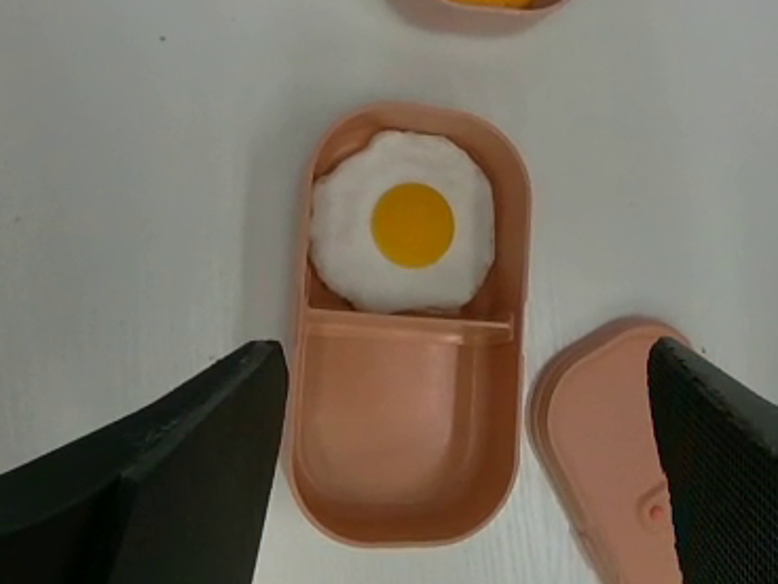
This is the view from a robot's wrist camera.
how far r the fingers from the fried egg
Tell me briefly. 9.4 in away.
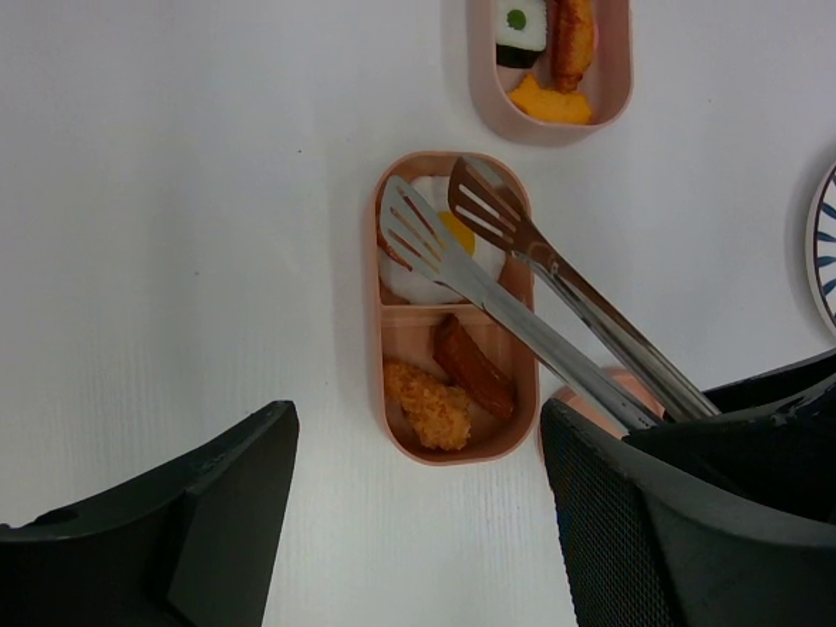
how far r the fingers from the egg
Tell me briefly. 8.5 in away.
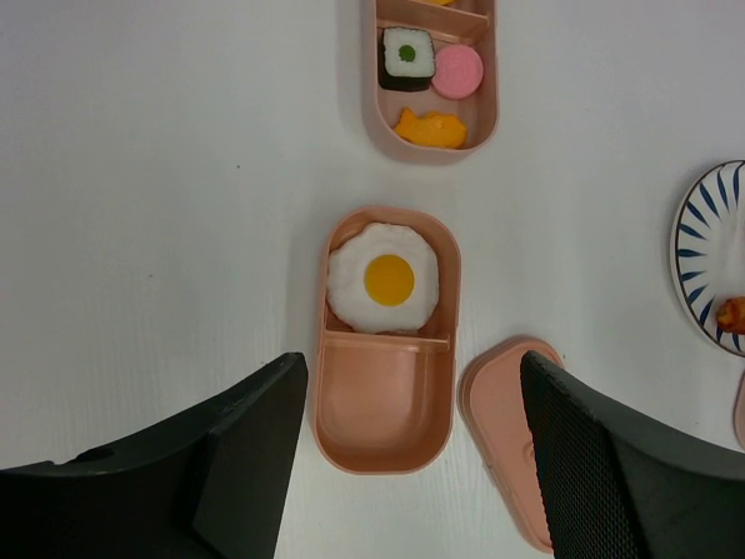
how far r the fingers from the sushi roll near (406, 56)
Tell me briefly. 12.1 in away.
